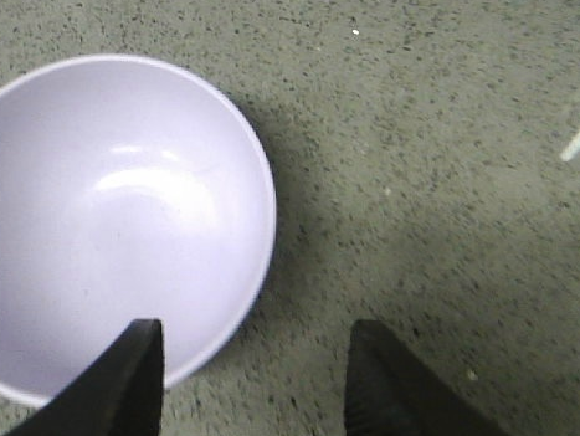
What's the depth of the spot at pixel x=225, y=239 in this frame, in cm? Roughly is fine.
26
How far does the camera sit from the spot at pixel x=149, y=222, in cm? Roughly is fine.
27
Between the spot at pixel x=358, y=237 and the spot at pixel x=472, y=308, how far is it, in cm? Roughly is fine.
6
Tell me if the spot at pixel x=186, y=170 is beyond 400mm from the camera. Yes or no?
no
